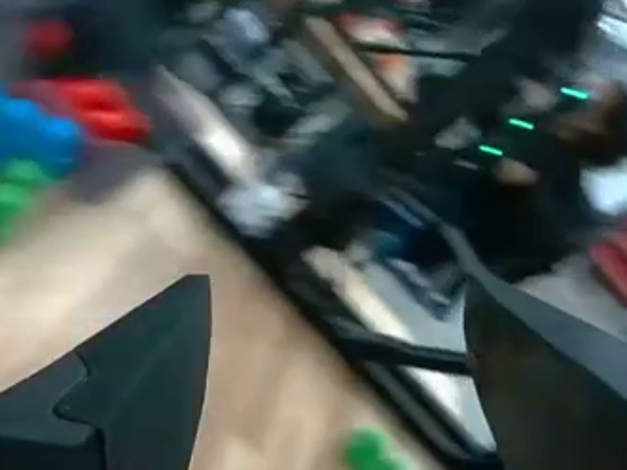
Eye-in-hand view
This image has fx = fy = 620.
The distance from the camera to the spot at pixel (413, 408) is 73.7 cm.
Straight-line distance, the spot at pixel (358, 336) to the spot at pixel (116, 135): 34.4 cm.
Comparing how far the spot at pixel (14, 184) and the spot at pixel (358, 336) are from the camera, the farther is the spot at pixel (358, 336).
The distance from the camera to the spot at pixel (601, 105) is 198.0 cm.
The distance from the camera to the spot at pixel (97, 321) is 46.3 cm.
